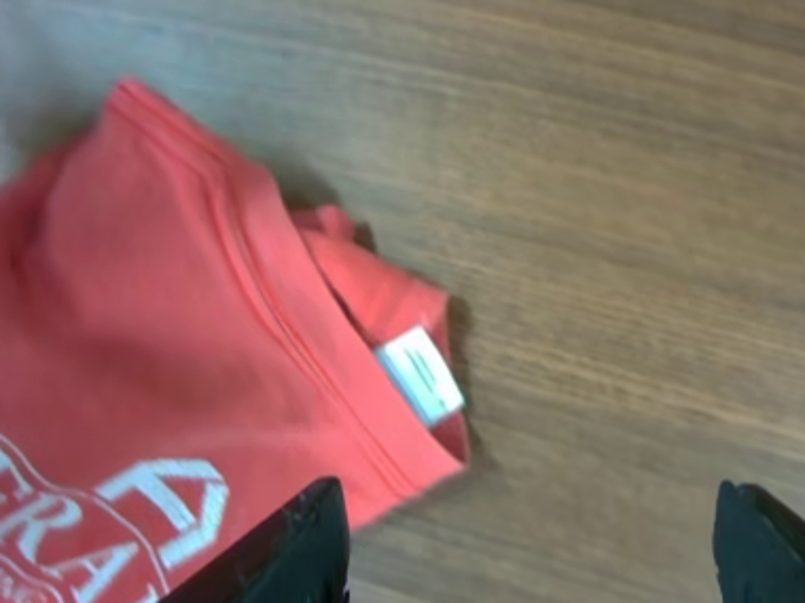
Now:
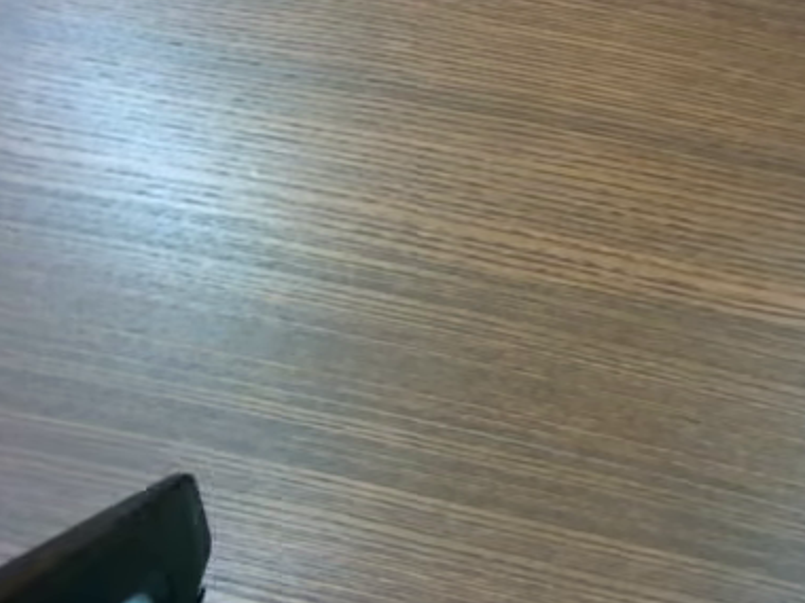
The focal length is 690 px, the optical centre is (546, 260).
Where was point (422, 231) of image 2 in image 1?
[461, 347]
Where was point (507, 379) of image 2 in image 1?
[533, 497]
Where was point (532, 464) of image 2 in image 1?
[552, 584]
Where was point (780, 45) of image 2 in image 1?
[804, 196]
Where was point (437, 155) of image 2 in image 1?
[481, 277]
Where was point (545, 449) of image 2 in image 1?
[565, 570]
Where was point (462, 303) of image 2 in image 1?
[495, 420]
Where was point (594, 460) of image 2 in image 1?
[612, 584]
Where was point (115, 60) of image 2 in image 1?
hidden
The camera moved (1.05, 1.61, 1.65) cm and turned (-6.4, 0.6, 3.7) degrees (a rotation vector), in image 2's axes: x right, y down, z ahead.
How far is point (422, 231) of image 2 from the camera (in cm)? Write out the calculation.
Same point in image 1: (461, 347)
Lens distortion: small
Without the rotation = (461, 347) rotated by (6.4, -0.6, -3.7) degrees = (458, 275)
Disparity in y = 275 − 231 = 44 px
Pixels from centre = 275 − 260 = 15 px
Depth = (focal length × move down − pixels from centre × move ahead) ÷ disparity = (690 × 1.61 − 15 × 1.65) ÷ 44 = (1110.9 − 24.75) ÷ 44 = 1086.15 ÷ 44 = 24.7 cm
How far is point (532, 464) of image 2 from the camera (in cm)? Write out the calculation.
Same point in image 1: (552, 584)
Lens distortion: small
Without the rotation = (552, 584) rotated by (6.4, -0.6, -3.7) degrees = (562, 493)
Disparity in x = 562 − 532 = 30 px
Pixels from centre = 562 − 546 = 16 px
Depth = (focal length × move right − pixels from centre × move ahead) ÷ disparity = (690 × 1.05 − 16 × 1.65) ÷ 30 = (724.5 − 26.4) ÷ 30 = 698.1 ÷ 30 = 23.3 cm
